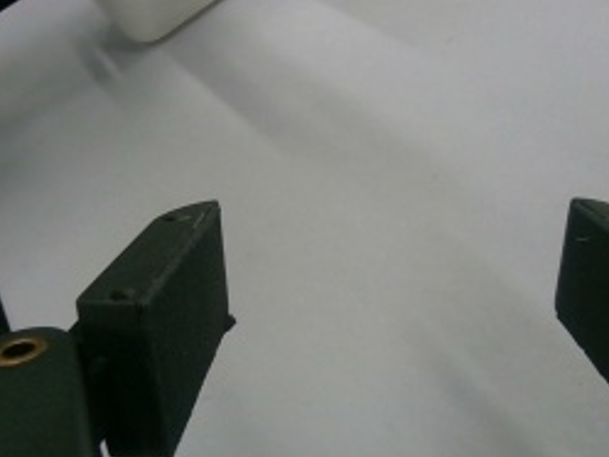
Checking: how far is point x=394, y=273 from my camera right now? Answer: 18.6 cm
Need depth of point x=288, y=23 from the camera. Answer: 32.6 cm
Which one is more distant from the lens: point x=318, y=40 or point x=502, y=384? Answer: point x=318, y=40
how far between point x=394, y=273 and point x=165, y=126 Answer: 17.8 cm
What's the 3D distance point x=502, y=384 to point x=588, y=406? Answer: 2.3 cm
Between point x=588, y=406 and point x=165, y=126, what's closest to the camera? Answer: point x=588, y=406
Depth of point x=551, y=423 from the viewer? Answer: 13.5 cm
